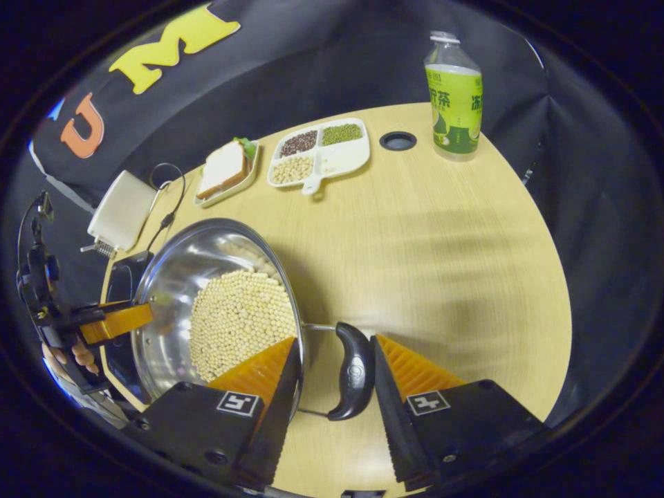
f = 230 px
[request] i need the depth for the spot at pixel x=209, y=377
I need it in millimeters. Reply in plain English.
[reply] The range from the camera to the spot at pixel x=209, y=377 is 199 millimeters.
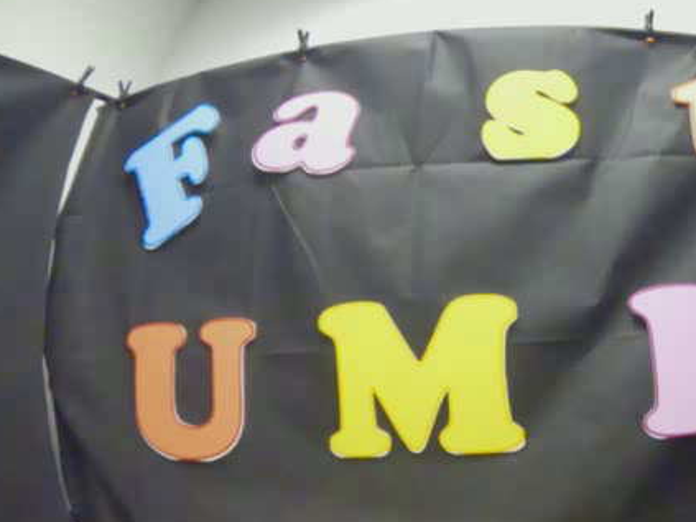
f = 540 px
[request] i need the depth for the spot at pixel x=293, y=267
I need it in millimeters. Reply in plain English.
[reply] The range from the camera to the spot at pixel x=293, y=267 is 1063 millimeters.
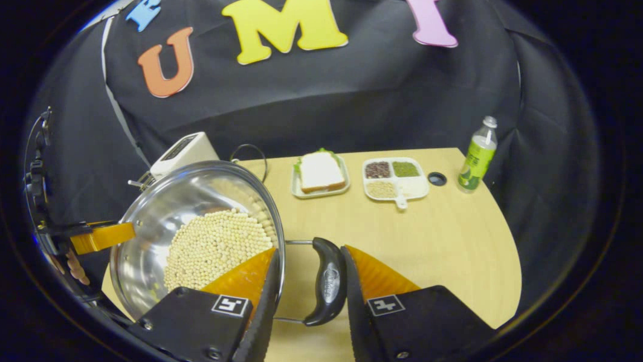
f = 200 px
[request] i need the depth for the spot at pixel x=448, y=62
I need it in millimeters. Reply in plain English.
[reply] The range from the camera to the spot at pixel x=448, y=62 is 427 millimeters.
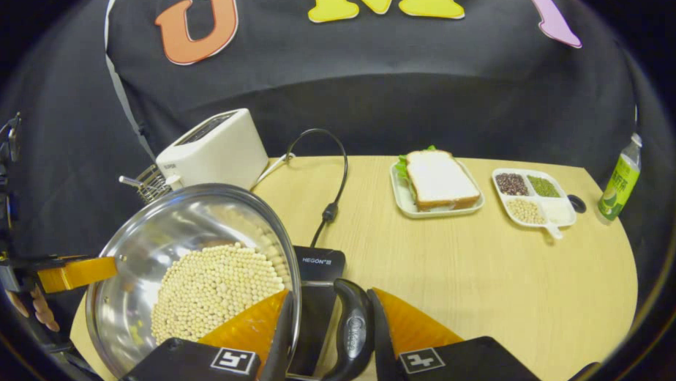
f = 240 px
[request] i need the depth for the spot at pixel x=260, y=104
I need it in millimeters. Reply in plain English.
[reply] The range from the camera to the spot at pixel x=260, y=104 is 553 millimeters.
